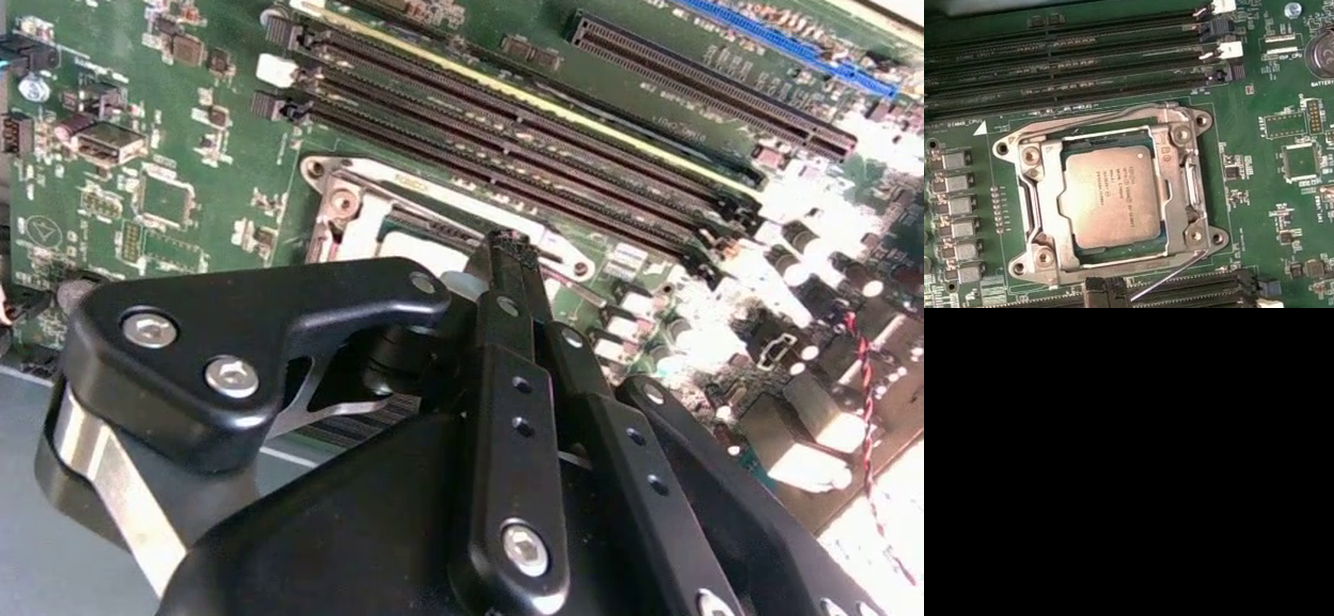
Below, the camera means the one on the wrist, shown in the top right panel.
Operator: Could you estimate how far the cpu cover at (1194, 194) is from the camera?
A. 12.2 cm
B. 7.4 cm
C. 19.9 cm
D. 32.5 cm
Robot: C
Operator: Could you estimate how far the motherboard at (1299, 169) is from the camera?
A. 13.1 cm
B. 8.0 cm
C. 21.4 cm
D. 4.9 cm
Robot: C
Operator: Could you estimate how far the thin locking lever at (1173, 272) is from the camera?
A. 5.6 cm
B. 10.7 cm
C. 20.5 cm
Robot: C
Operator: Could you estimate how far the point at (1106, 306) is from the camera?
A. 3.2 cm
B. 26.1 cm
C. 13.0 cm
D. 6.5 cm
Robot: C
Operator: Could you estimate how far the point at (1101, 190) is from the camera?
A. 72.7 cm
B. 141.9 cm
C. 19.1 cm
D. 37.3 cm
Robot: C
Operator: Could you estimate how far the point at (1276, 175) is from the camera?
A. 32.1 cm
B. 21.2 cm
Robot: B
